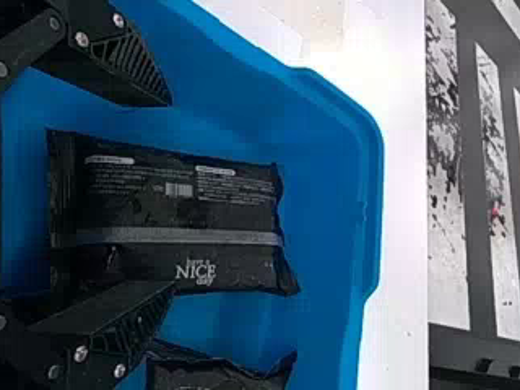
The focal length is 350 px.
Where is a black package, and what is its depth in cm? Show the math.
Location: (177, 208)
Edge pixels: (51, 201), (281, 237)
Apparent size = √((281 − 51)² + (237 − 201)²) = 233 px
True size ≈ 11.9 cm
Depth = focal length × true size / apparent size = 350 × 11.9 / 233 = 17.9 cm
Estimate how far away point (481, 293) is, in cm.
204.7
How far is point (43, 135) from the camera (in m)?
0.177
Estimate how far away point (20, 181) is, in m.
0.167
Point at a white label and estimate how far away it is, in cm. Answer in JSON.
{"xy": [96, 158], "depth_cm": 15.7}
